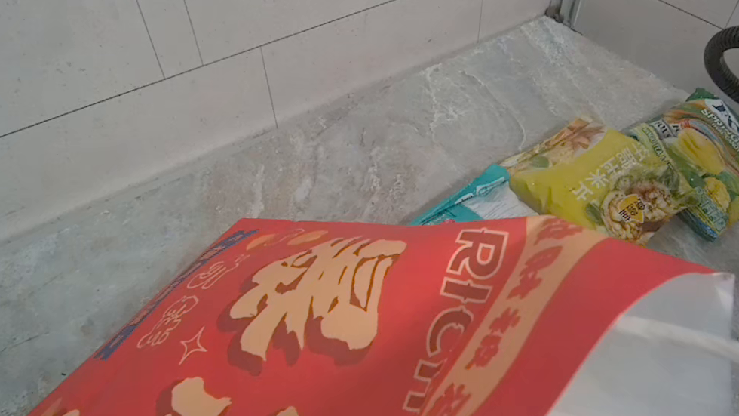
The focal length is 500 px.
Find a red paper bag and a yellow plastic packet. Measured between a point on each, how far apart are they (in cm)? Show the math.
Red paper bag: pixel (322, 392), depth ≈ 14.2 cm
Yellow plastic packet: pixel (589, 176), depth ≈ 46.0 cm
Offset in the image plane ≈ 21.1 cm
Depth offset = 46.0 - 14.2 = 31.8 cm
Distance = sqrt(offset in the image plane^2 + depth offset^2) = sqrt(21.1^2 + 31.8^2) = 38.2 cm
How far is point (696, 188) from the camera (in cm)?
47.7
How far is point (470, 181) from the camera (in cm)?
46.8
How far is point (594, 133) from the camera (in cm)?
49.5
